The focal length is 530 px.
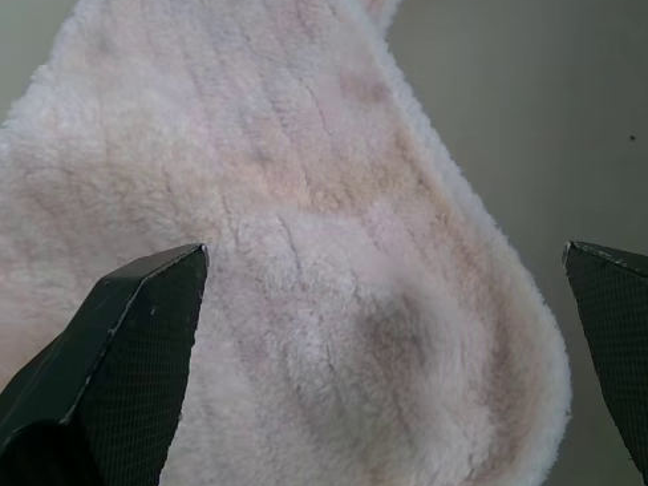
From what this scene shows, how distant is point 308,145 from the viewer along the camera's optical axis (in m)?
0.16

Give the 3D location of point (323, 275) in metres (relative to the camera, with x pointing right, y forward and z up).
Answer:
(0.000, 0.127, -0.008)

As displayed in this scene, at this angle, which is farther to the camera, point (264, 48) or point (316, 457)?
point (264, 48)

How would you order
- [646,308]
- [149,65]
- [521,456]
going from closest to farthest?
[646,308], [521,456], [149,65]

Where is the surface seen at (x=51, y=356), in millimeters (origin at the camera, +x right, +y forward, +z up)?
(-33, 65, -14)

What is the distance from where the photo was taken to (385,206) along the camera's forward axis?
0.15m

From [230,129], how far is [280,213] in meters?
0.04

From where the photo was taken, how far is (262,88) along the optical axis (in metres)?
0.17

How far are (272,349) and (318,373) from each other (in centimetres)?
1.2

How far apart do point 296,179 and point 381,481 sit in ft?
0.26

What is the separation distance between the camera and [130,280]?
75 mm

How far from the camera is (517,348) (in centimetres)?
12.7

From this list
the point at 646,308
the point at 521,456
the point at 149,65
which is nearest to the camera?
the point at 646,308

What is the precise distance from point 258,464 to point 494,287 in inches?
2.81

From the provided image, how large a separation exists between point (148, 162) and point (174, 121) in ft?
0.06

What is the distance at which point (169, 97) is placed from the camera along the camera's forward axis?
158 mm

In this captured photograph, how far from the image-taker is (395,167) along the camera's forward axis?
0.15 metres

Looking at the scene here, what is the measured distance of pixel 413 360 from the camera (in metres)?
0.13

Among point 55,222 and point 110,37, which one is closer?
point 55,222

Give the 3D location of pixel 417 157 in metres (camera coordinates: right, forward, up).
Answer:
(0.028, 0.157, 0.026)

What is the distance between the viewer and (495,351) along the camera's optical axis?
12.7 centimetres

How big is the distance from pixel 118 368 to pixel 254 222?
2.74 inches
